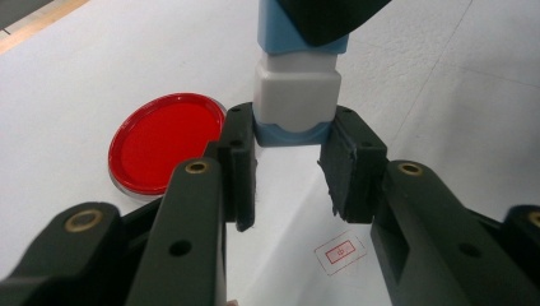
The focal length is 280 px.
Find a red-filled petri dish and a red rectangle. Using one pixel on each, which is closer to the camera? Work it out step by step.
Red-filled petri dish: pixel (163, 137), depth ~ 17.3 cm
Red rectangle: pixel (338, 253), depth ~ 13.1 cm
Comparison: 13.1 < 17.3
Closer to the camera: red rectangle
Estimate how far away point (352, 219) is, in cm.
8.8
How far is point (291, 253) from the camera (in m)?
0.135
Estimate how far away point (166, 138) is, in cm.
17.2
